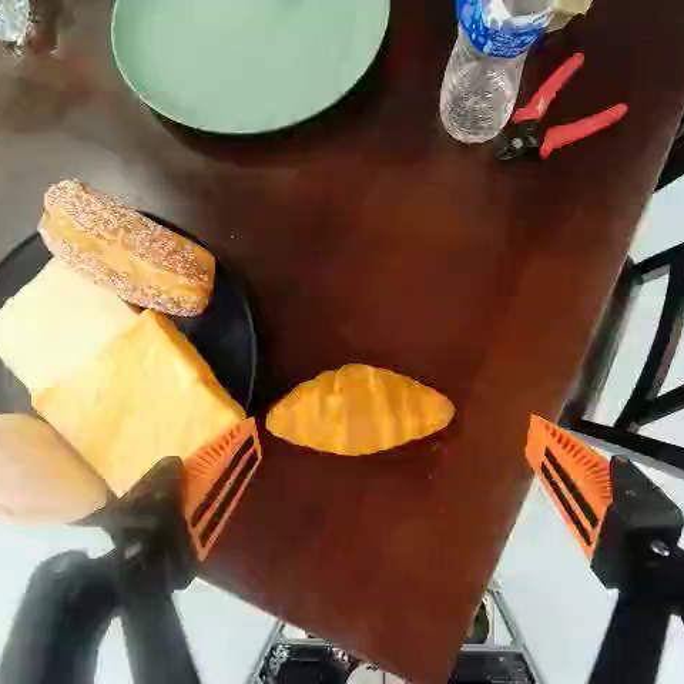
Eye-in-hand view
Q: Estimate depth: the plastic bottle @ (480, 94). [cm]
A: Approx. 25.1 cm.
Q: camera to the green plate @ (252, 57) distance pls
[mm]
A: Approx. 307 mm.
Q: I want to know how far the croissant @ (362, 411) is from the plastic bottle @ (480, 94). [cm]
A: Approx. 24.9 cm.
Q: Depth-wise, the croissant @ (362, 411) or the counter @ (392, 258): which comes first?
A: The croissant.
